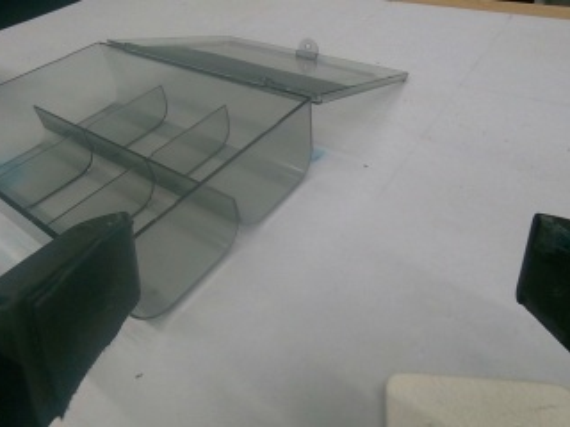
What's the depth to the spot at pixel <237, 146>?
approx. 9 inches
Next, the distance between the spot at pixel <414, 148> and the box at <123, 152>.
approx. 6 inches
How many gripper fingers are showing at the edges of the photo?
Two gripper fingers are showing.
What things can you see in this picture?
I can see a clear grey plastic container with dividers, two dark gripper fingers and a cream-coloured flat object on a white surface.
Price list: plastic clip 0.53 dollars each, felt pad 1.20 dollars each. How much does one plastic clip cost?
0.53 dollars
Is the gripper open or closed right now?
The gripper is open, with a wide gap between its fingers.
How far into the scene is the box at <123, 152>, counting from the camera?
approx. 8 inches
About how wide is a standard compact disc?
A standard compact disc is about 12 centimetres across.
